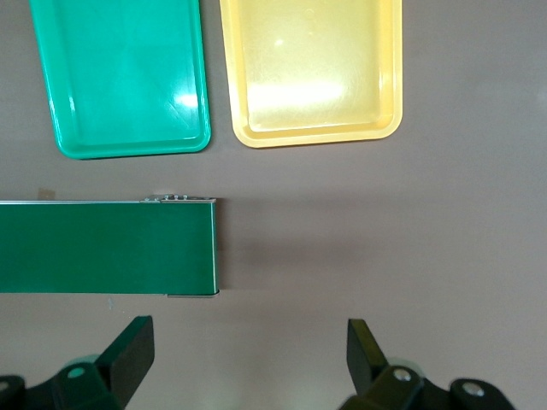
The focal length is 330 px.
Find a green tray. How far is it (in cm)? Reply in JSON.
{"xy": [124, 72], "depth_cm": 53.0}
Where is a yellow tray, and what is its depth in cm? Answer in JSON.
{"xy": [316, 64], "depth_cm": 52.3}
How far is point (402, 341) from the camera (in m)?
0.613
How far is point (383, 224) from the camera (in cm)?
57.1
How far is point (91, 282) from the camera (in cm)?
52.6
